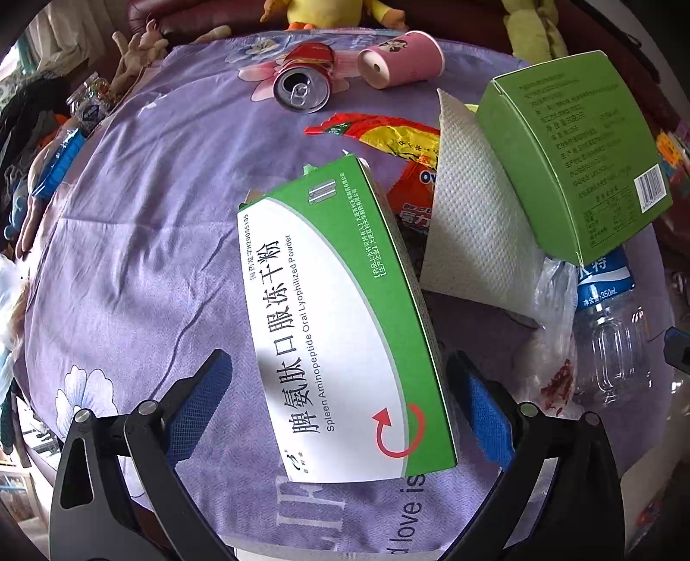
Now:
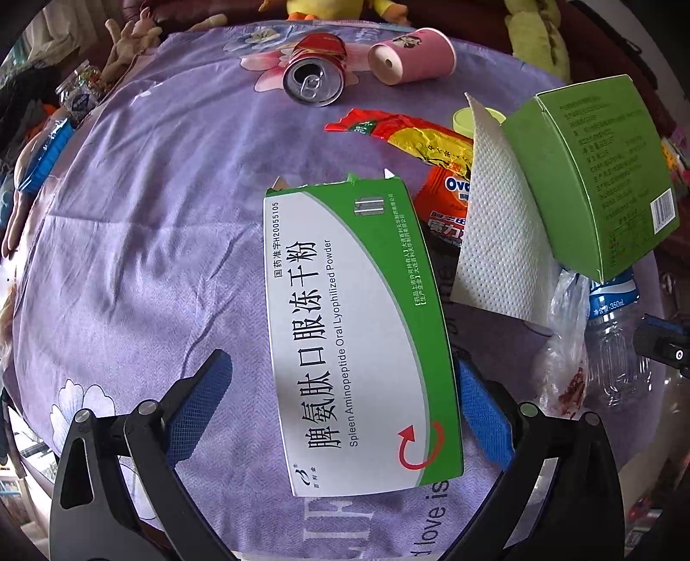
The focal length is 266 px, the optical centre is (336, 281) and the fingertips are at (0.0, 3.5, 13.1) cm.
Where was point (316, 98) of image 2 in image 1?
[305, 105]
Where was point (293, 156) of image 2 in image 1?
[282, 161]
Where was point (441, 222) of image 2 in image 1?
[412, 212]
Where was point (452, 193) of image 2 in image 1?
[426, 186]
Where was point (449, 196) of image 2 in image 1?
[422, 189]
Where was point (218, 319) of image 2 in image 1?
[206, 307]
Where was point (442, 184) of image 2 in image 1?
[416, 178]
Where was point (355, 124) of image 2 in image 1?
[331, 126]
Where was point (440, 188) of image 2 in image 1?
[414, 182]
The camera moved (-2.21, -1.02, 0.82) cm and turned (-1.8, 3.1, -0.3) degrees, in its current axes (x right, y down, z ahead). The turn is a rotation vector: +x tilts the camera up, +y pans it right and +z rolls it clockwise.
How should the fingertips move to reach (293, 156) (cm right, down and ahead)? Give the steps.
Match in image 1: (282, 161)
Lens distortion: too large to triangulate
Depth ≈ 18.2 cm
Right of the camera ≈ -3.2 cm
Down from the camera ≈ -9.3 cm
Offset = (right, down, depth) − fingertips = (-3.2, -9.3, 18.2) − (0.0, 3.5, 13.1) = (-3.2, -12.8, 5.1) cm
Would the fingertips close on that exact spot? no
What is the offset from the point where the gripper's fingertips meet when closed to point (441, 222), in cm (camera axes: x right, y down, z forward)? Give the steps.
Match in image 1: (412, 212)
Lens distortion: too large to triangulate
Depth ≈ 13.6 cm
Right of the camera ≈ 5.8 cm
Down from the camera ≈ -3.3 cm
Offset = (right, down, depth) − fingertips = (5.8, -3.3, 13.6) − (0.0, 3.5, 13.1) = (5.8, -6.8, 0.5) cm
Would the fingertips close on that exact spot? no
